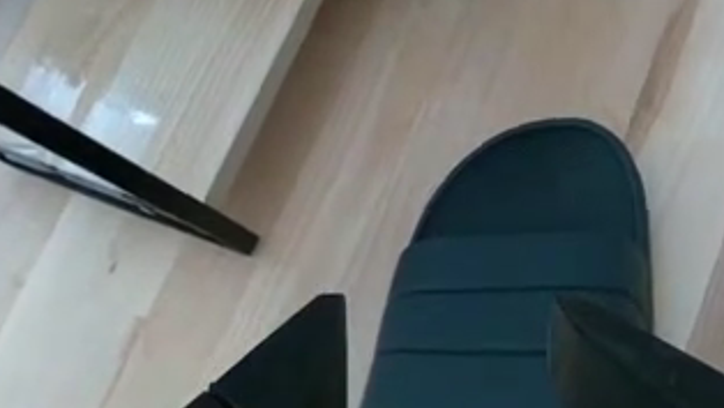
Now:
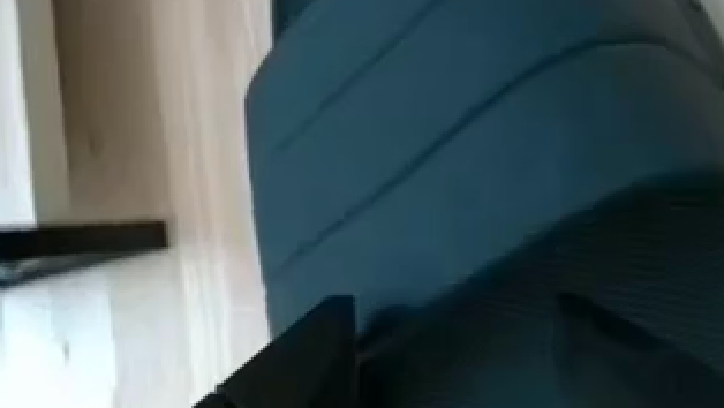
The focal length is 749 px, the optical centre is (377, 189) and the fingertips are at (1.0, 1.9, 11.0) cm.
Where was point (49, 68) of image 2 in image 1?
[263, 108]
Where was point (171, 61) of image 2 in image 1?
[326, 148]
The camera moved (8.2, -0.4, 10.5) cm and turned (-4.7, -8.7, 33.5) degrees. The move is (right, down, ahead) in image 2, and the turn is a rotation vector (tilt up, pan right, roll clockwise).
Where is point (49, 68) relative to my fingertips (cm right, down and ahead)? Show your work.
Match in image 1: (263, 108)
Lens distortion: small
Corrected for the turn = (263, 108) rotated by (4.7, 8.7, -33.5) degrees = (328, 94)
Parallax in x = 328 - 49 = 279 px
Pixels from centre = 328 - 377 = -49 px
Depth = (focal length · move right - pixels from centre · move ahead) / parallax = (749 · 8.2 - (-49) · 10.5) / 279 = (6141.8 - (-514.5)) / 279 = 6656.3 / 279 = 23.9 cm
Right of the camera = (x - centre x) · depth / focal length = (49 - 377) · 23.9 / 749 = -10.5 cm
Down from the camera = (y - centre y) · depth / focal length = (68 - 189) · 23.9 / 749 = -3.9 cm
Offset = (right, down, depth) - fingertips = (-10.5, -3.9, 23.9) - (1.0, 1.9, 11.0) = (-11.5, -5.8, 12.9) cm
Would the fingertips close on that exact spot? no
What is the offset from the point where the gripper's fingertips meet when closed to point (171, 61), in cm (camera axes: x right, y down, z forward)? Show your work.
Match in image 1: (326, 148)
Lens distortion: small
Corrected for the turn = (326, 148) rotated by (4.7, 8.7, -33.5) degrees = (402, 92)
Parallax in x = 402 - 171 = 231 px
Pixels from centre = 402 - 377 = 25 px
Depth = (focal length · move right - pixels from centre · move ahead) / parallax = (749 · 8.2 - 25 · 10.5) / 231 = (6141.8 - 262.5) / 231 = 5879.3 / 231 = 25.5 cm
Right of the camera = (x - centre x) · depth / focal length = (171 - 377) · 25.5 / 749 = -7.0 cm
Down from the camera = (y - centre y) · depth / focal length = (61 - 189) · 25.5 / 749 = -4.4 cm
Offset = (right, down, depth) - fingertips = (-7.0, -4.4, 25.5) - (1.0, 1.9, 11.0) = (-8.0, -6.3, 14.5) cm
Would the fingertips close on that exact spot? no
